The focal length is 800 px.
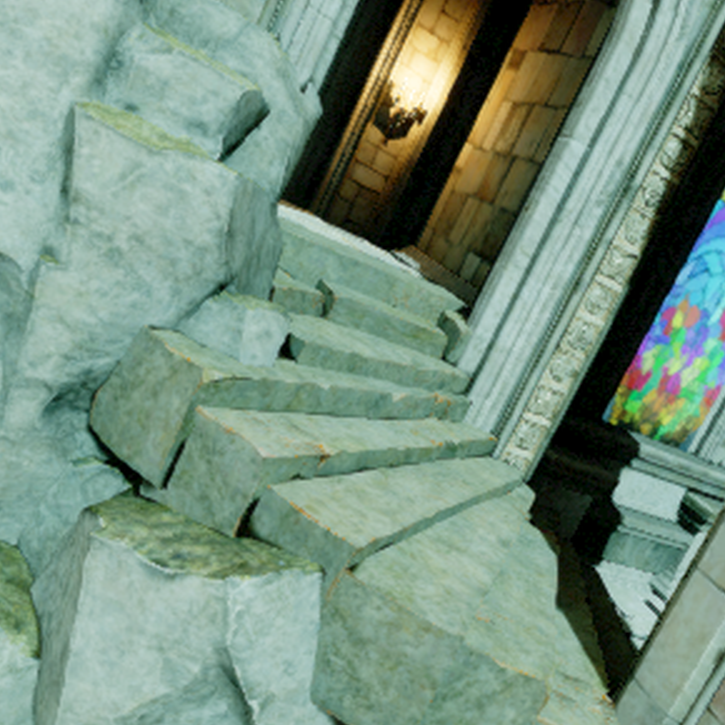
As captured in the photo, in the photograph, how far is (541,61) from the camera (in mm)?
11026

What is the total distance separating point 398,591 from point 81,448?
103 inches

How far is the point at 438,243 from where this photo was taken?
39.4ft

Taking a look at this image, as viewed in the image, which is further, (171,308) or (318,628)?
(171,308)

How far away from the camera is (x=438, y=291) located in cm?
874

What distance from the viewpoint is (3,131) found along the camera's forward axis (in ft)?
16.9

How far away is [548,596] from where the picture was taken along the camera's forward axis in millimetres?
6207

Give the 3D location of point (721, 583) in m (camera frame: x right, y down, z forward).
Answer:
(2.39, 1.47, 5.04)

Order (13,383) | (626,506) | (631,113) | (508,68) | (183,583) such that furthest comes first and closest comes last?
(508,68)
(626,506)
(631,113)
(13,383)
(183,583)

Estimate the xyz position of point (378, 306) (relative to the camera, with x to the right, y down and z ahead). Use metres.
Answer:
(0.20, -0.54, 7.81)

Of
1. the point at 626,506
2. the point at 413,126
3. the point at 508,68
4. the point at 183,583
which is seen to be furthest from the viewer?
the point at 413,126

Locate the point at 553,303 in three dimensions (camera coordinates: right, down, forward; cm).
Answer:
(193, -58, 777)

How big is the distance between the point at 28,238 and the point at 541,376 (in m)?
4.75

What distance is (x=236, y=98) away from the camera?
5561 millimetres

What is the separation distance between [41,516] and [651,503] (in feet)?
22.5

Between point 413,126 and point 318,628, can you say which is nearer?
point 318,628

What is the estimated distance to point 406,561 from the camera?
206 inches

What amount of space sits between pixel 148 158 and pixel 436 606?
325cm

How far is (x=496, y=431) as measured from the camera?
8.06m

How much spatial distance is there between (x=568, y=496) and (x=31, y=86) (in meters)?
6.29

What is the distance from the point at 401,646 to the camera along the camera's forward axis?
4.74m

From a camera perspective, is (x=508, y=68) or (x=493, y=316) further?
(x=508, y=68)

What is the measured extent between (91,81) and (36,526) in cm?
307
